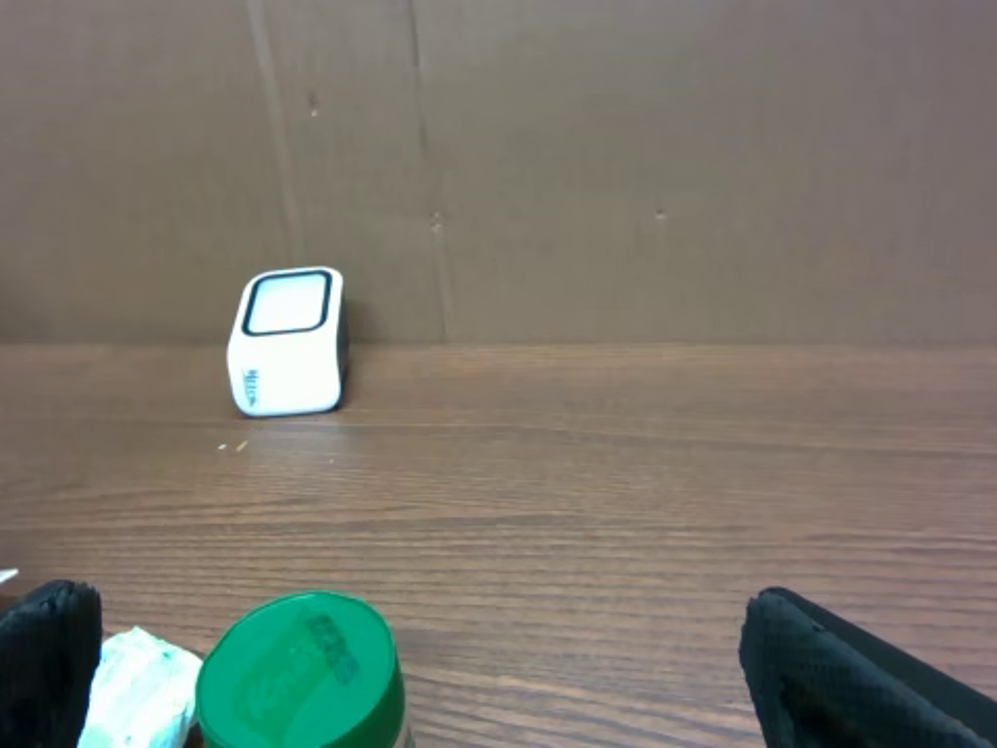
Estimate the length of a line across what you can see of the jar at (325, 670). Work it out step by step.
Real span ≈ 6.6 cm
Endpoints: (200, 670), (399, 670)
Span in the image = 399 − 200 = 199 px
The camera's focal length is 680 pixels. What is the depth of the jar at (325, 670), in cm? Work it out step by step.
Distance = focal length × real span / span in the image = 680 × 6.6 / 199 = 22.6 cm
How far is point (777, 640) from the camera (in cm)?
8.6
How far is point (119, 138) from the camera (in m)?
0.662
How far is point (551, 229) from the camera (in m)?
0.587
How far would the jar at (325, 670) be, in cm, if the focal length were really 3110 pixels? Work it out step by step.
Distance = focal length × real span / span in the image = 3110 × 6.6 / 199 = 103.1 cm
